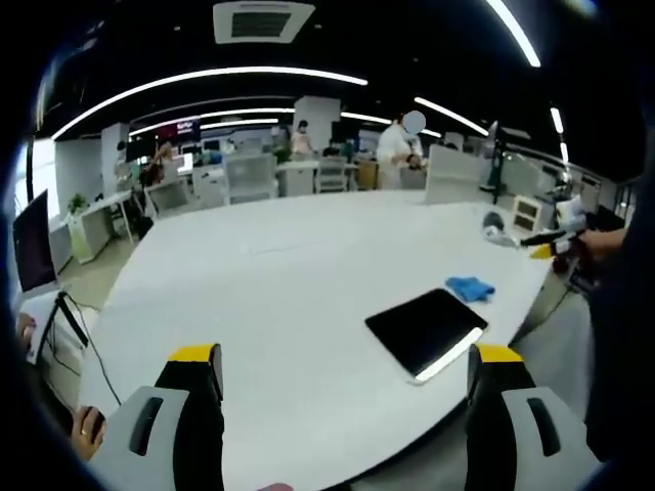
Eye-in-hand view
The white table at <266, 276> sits 51.2 cm from the camera.
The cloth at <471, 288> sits 45.8 cm from the camera.
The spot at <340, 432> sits 20.3 cm from the camera.
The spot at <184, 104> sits 345.9 cm from the camera.
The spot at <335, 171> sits 327.7 cm from the camera.
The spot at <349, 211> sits 101.2 cm from the camera.
